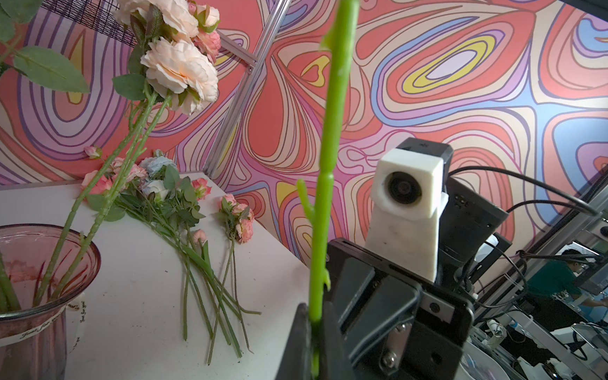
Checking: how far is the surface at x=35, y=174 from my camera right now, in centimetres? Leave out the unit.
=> 54.4
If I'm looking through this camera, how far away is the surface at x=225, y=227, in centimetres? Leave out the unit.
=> 74.9
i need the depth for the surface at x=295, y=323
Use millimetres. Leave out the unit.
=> 83
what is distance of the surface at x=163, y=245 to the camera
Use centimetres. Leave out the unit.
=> 57.6
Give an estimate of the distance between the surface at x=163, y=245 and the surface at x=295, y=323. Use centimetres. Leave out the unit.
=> 60.0
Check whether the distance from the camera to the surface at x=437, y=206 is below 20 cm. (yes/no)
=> Yes
